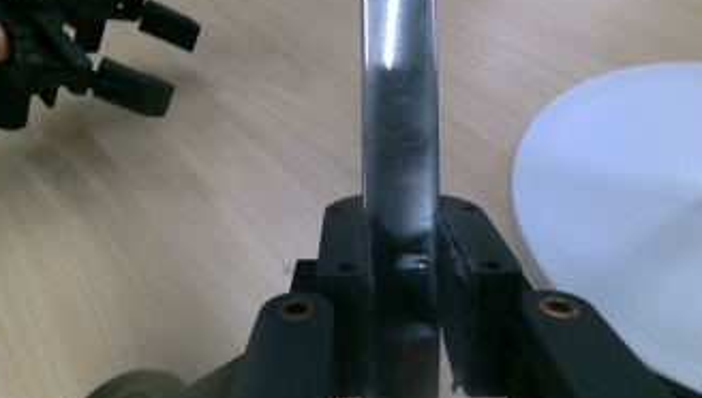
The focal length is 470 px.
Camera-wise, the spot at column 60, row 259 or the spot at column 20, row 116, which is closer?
spot at column 60, row 259
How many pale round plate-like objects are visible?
Just one
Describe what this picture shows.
A black gripper holds a shiny metallic bar over a light wood-grain surface, with a pale round plate-like object on the right and another black gripper at the upper left.
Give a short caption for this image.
Robot gripper holding a shiny bar
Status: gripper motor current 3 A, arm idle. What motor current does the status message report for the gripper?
The gripper motor current is reported as 3 A.
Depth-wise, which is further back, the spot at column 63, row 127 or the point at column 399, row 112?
spot at column 63, row 127
